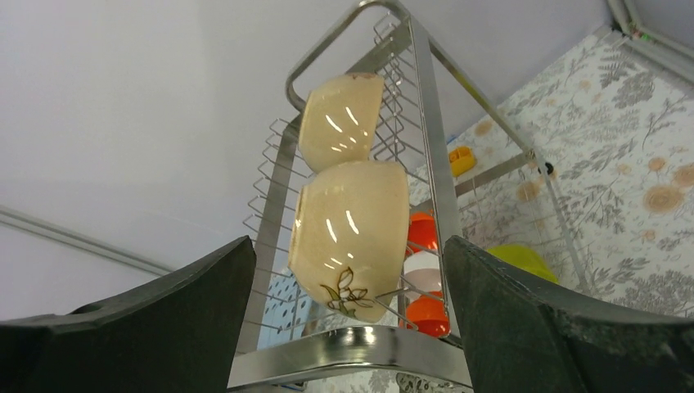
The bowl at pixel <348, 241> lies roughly 5.7 centimetres from the fingertips.
